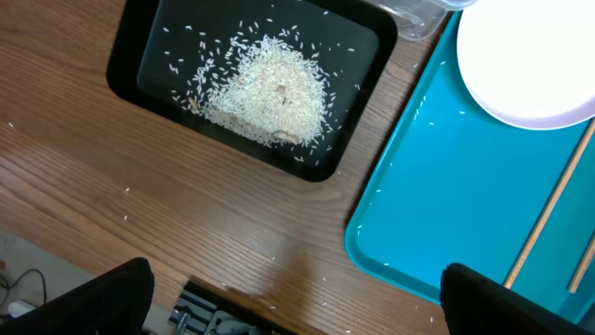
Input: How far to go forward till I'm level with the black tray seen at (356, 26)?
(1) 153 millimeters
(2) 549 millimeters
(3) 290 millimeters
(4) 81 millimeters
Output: 3
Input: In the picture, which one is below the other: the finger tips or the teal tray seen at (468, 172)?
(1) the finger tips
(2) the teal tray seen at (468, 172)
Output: 1
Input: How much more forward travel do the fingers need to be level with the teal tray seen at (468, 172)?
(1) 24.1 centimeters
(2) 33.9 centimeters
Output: 1
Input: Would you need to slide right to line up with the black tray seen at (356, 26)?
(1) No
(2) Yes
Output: 2
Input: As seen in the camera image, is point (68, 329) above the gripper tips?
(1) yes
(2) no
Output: 2
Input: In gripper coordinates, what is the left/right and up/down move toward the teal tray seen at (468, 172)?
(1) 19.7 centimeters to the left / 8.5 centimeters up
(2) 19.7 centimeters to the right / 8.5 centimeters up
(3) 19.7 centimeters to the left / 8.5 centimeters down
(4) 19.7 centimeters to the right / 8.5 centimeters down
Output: 4
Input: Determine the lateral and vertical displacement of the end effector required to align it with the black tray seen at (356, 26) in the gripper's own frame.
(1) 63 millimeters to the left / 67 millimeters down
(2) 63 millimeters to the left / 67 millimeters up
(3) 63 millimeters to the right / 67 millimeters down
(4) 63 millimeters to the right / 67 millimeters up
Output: 4
